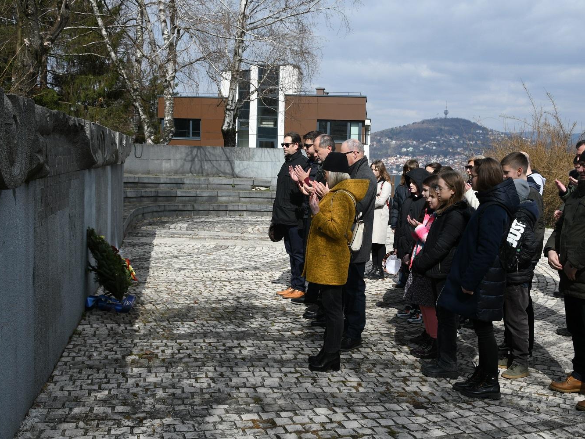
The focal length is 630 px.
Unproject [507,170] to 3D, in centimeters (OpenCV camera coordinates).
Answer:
(203, -46, 591)

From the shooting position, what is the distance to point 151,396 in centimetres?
450

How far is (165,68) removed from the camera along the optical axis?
901 inches

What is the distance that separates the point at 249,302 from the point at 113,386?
3218 mm

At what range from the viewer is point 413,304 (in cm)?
679

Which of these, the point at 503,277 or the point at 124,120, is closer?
the point at 503,277

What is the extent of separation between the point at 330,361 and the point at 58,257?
2388 millimetres

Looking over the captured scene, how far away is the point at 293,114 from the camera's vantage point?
93.3ft

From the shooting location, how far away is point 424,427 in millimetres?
4219

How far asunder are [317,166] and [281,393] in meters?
3.43

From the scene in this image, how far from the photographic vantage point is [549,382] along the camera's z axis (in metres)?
5.30

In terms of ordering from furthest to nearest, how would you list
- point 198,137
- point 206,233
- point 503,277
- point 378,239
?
1. point 198,137
2. point 206,233
3. point 378,239
4. point 503,277

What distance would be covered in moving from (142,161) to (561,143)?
1358 cm

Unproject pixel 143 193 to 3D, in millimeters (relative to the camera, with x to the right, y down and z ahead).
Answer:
(-4214, -728, 17953)

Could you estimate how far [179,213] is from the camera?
58.6 ft

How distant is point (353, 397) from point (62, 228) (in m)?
2.77

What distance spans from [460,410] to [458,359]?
1300 mm

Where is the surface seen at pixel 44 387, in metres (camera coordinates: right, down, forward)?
(-1.78, 1.21, 4.55)

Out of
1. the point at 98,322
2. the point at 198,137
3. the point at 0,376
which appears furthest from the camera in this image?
the point at 198,137

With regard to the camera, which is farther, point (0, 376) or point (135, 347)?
point (135, 347)

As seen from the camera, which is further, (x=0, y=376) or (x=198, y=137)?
(x=198, y=137)

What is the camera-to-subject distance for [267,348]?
5.83 metres

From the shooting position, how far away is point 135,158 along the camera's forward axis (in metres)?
21.7
